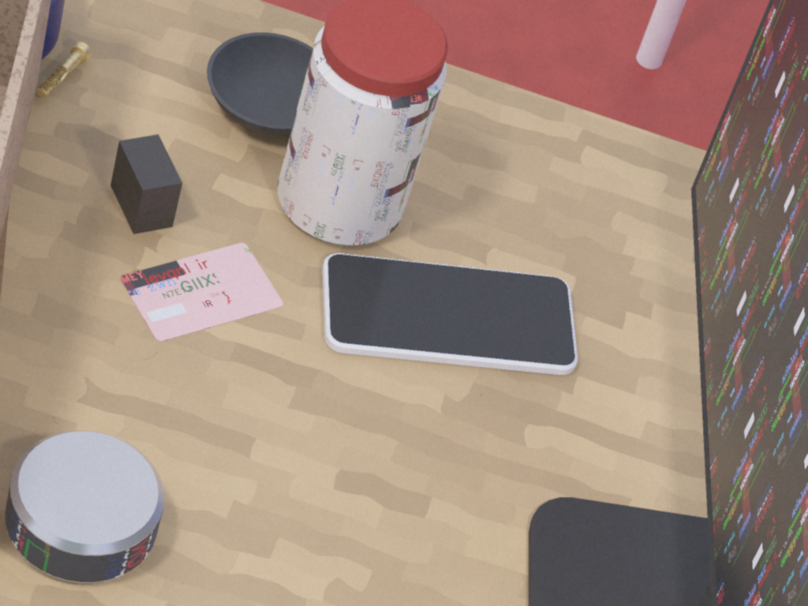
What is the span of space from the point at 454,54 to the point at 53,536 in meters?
1.546

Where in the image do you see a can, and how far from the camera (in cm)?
(84, 506), 158.6 cm

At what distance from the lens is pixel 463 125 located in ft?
6.204

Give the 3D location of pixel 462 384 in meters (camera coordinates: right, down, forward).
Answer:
(0.035, 0.049, 1.747)

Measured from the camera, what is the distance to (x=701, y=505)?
1.725 meters

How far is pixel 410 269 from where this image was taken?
70.37 inches

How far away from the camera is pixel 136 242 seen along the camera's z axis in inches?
69.52

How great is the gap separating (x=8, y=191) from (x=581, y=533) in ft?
1.285

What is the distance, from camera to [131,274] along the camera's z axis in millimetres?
1747

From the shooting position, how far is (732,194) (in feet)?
5.463

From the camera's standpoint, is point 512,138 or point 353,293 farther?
point 512,138

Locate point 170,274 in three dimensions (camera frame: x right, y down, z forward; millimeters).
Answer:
(-141, -17, 1753)

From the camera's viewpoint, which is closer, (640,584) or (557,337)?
(640,584)

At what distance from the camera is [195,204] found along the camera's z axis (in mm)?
1796

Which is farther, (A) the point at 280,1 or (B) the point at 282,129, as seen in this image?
(A) the point at 280,1

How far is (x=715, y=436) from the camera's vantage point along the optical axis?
1.616m

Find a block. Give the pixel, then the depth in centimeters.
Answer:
[146,184], 174.3 centimeters

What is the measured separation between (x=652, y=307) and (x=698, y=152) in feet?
0.485

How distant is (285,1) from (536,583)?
148.9 cm
